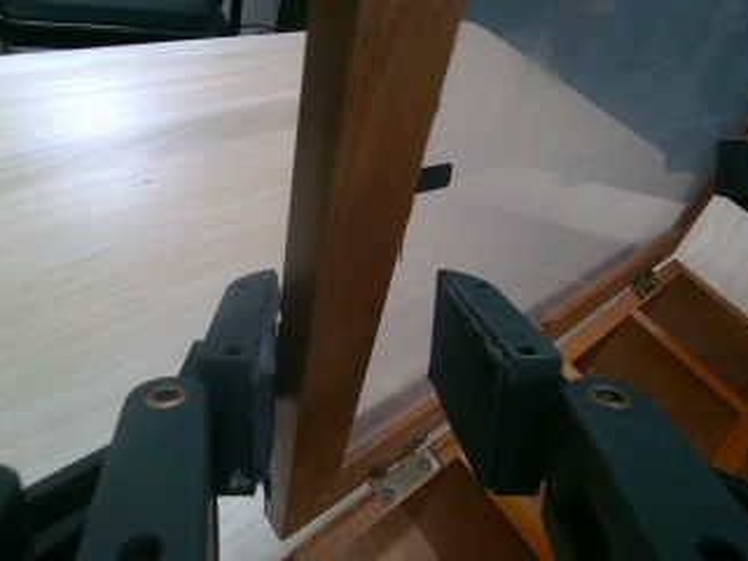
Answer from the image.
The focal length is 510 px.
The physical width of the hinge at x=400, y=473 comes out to 1.1cm.
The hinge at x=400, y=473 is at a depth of 15.2cm.
